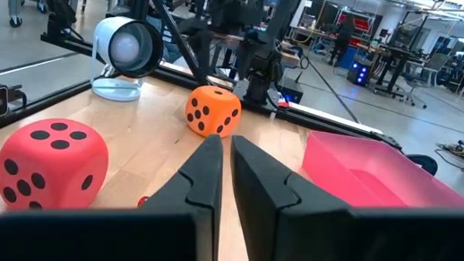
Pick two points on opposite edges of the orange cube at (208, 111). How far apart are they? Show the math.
Actual size ~ 10.4 cm
Opposite edges: (185, 111), (240, 111)
Apparent size = 240 - 185 = 55 px
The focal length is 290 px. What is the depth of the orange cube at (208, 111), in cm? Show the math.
Depth = focal length * actual size / apparent size = 290 * 10.4 / 55 = 54.8 cm
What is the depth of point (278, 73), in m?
0.723
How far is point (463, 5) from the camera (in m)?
4.442
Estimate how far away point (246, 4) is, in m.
0.564
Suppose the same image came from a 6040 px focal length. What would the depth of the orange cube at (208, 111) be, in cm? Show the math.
Depth = focal length * actual size / apparent size = 6040 * 10.4 / 55 = 1142.1 cm
